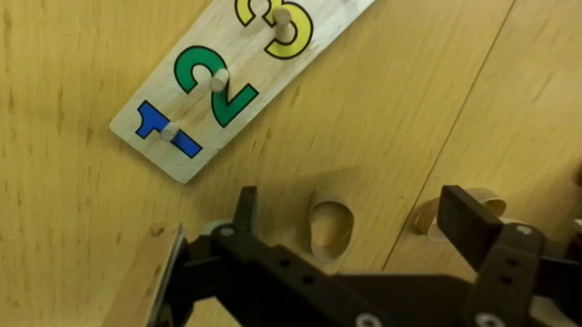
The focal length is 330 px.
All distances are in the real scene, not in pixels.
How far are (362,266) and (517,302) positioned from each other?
17.5cm

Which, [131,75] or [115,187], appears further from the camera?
[115,187]

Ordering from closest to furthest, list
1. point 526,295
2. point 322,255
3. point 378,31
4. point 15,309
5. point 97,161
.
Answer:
point 526,295 → point 378,31 → point 97,161 → point 322,255 → point 15,309

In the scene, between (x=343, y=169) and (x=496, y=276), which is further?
(x=343, y=169)

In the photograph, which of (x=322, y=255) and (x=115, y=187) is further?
(x=322, y=255)

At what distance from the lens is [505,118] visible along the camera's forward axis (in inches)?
7.74

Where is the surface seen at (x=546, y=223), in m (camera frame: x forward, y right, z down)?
(0.230, 0.177, 0.041)

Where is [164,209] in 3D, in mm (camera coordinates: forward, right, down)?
(218, -82, 30)

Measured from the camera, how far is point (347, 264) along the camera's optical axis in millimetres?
241

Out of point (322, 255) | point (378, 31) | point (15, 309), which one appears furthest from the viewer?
point (15, 309)

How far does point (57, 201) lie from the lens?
0.703 feet

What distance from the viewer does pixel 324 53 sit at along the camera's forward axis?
17.8 cm

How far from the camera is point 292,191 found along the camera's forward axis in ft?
0.70

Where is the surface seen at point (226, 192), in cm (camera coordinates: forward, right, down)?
(21.3, -4.1, 1.8)

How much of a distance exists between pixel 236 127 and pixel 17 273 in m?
0.20

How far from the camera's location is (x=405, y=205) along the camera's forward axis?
0.725 feet

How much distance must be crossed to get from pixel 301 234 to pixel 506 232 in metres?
0.14

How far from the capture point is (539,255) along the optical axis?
9.7 cm

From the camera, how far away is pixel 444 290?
0.09 m

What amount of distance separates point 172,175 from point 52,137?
0.07 metres

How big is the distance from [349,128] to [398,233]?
0.09 m

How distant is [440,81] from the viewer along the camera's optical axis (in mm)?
187

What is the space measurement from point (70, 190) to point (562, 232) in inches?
13.06
